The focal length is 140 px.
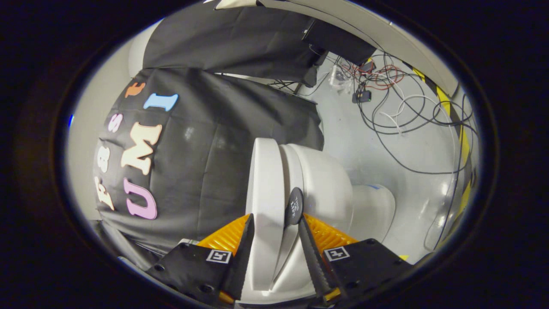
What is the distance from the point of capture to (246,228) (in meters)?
0.11

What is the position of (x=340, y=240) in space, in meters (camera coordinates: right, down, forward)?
(0.048, 0.069, 0.081)

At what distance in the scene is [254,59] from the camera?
0.78m

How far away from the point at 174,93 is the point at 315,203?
1.16 m

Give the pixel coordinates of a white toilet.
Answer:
(326, 184)

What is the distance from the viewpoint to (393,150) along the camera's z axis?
13.96 inches

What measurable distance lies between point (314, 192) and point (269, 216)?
2.35 inches

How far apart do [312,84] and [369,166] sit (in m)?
1.09

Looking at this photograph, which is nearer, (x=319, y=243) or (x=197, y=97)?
(x=319, y=243)

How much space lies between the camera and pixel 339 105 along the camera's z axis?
731mm

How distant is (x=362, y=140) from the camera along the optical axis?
0.53 meters

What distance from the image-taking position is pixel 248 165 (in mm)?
850

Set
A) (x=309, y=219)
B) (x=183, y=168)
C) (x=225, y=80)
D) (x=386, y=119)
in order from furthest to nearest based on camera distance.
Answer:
1. (x=225, y=80)
2. (x=183, y=168)
3. (x=386, y=119)
4. (x=309, y=219)

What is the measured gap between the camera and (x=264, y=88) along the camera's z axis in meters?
0.97

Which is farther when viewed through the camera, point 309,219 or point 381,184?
point 381,184

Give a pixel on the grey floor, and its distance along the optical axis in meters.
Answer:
[361, 154], 0.524 meters

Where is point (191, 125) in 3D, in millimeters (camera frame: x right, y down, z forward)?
(-542, -256, 752)

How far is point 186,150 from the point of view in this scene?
28.38 inches

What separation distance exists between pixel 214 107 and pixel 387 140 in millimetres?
992
